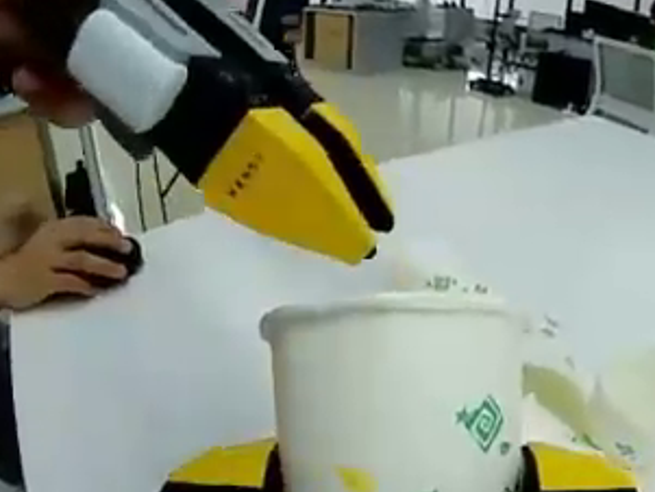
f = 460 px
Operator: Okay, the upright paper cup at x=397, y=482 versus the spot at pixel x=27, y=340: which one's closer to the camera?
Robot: The upright paper cup at x=397, y=482
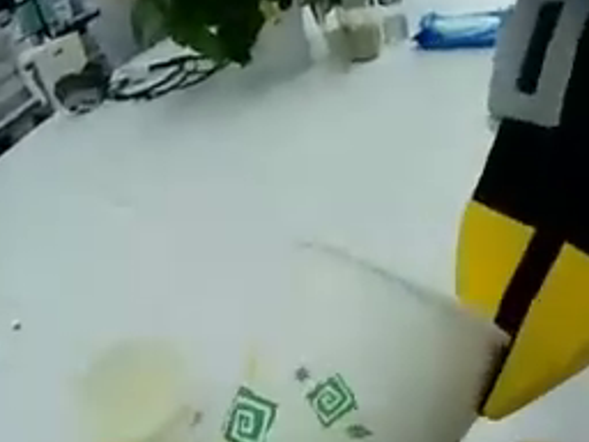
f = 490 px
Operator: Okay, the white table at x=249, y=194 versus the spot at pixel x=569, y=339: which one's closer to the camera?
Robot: The spot at pixel x=569, y=339
